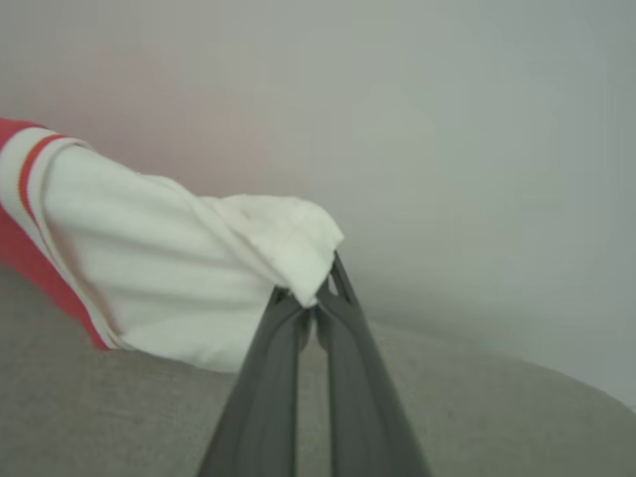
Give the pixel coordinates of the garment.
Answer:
(165, 264)

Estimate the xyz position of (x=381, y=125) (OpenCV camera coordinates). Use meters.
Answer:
(0.057, -0.102, 0.291)

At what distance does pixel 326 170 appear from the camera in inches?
12.82

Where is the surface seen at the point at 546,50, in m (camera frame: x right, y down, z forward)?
(0.173, -0.143, 0.240)

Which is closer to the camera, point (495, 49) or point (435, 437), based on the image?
point (435, 437)

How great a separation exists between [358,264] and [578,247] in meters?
0.240

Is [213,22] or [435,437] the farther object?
[213,22]

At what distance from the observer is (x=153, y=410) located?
0.178 meters

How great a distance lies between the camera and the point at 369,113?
28.5 centimetres

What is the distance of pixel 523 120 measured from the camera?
0.275 metres

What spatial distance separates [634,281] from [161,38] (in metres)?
0.559

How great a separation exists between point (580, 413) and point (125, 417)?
326mm

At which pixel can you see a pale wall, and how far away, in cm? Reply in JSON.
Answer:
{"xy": [481, 132], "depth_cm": 28.5}

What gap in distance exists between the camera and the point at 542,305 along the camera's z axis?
0.415 metres

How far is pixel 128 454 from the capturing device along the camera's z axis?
0.159 metres

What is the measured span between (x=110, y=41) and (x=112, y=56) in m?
0.013

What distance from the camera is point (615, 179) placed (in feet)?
0.982

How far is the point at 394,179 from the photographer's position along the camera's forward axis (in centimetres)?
32.4

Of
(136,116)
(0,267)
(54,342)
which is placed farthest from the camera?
(136,116)
